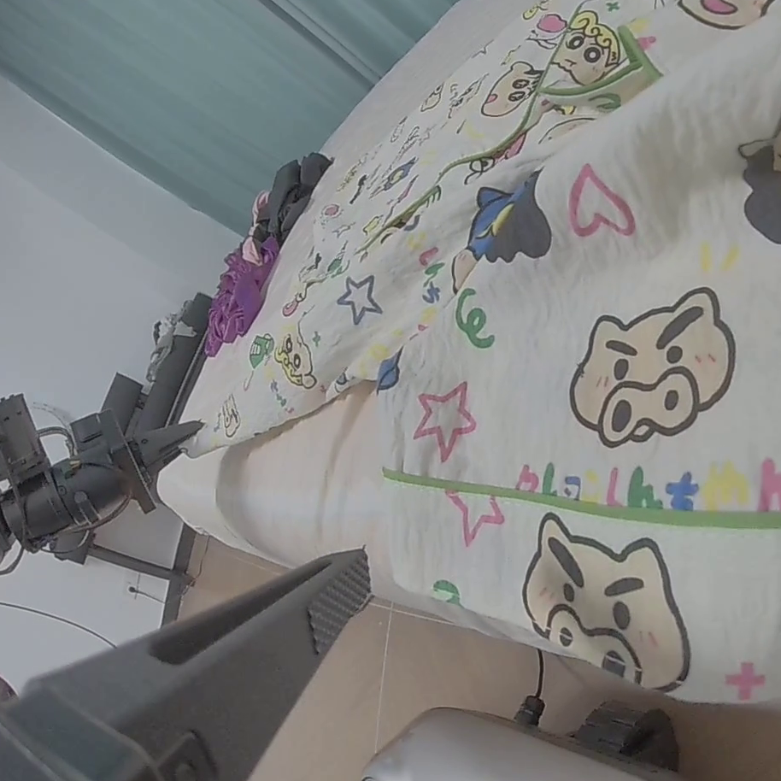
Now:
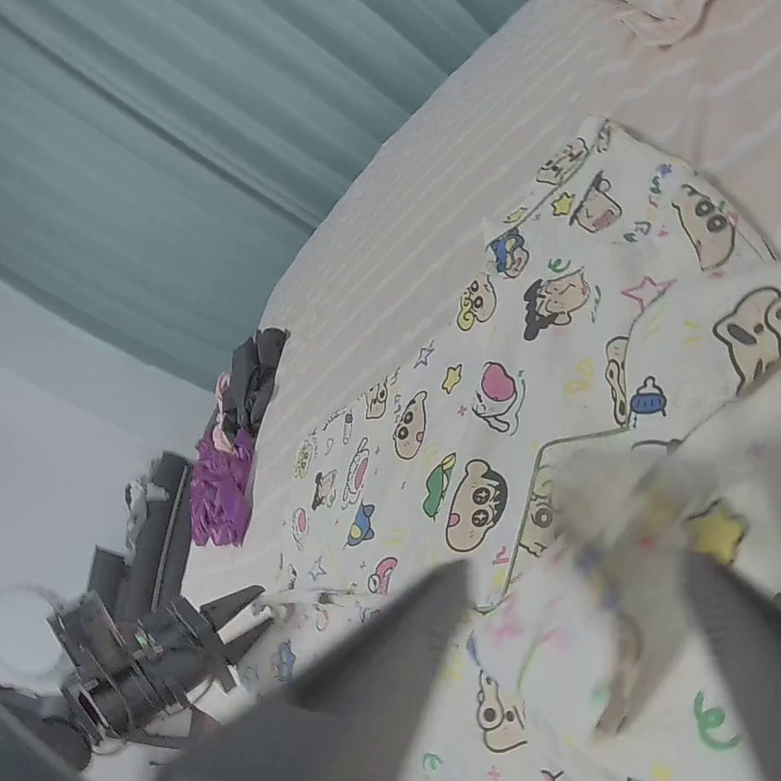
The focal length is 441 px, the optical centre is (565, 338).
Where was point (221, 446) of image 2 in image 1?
[249, 256]
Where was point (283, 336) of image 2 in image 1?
[327, 161]
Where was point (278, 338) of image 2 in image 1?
[321, 163]
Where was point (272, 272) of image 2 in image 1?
[331, 130]
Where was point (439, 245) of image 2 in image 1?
[491, 41]
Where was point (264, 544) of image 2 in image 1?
[265, 323]
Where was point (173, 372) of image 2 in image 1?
[222, 221]
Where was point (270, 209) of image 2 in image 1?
[344, 71]
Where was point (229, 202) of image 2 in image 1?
[299, 55]
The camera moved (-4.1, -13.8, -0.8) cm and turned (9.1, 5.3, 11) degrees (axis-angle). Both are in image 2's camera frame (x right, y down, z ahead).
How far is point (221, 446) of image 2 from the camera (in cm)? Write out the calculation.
In image 1: (249, 256)
Lens distortion: too large to triangulate
Estimated depth ≈ 80.9 cm
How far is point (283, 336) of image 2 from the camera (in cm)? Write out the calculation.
In image 1: (327, 161)
Lens distortion: too large to triangulate
Estimated depth ≈ 92.6 cm
